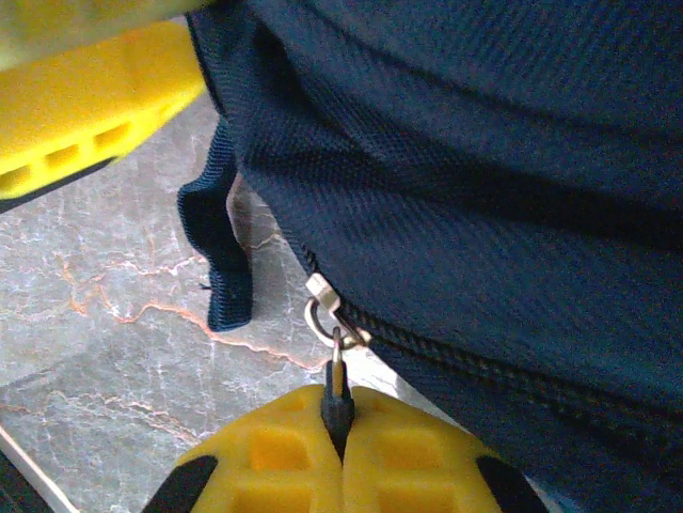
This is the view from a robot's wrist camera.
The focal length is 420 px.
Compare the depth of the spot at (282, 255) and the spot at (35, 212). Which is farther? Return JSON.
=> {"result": "spot at (35, 212)"}
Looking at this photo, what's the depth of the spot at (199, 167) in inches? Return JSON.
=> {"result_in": 5.9}
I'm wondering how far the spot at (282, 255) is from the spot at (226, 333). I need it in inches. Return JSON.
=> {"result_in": 1.4}
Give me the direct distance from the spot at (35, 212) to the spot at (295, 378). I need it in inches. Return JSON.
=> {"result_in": 6.5}
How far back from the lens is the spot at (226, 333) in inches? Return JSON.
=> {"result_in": 5.7}
